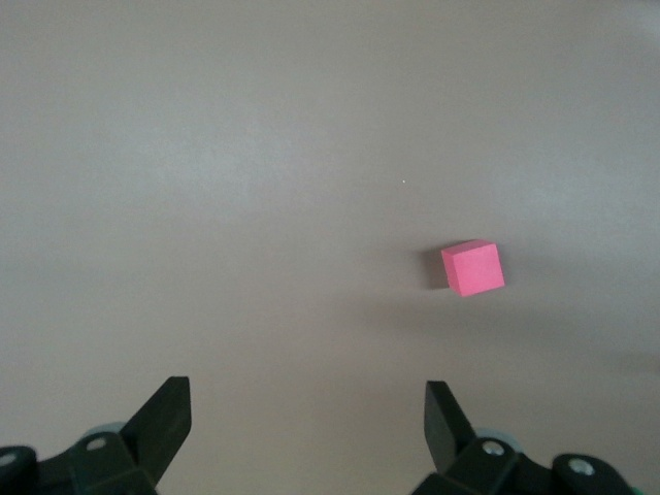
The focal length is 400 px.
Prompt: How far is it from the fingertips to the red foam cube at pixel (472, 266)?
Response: 0.415 m

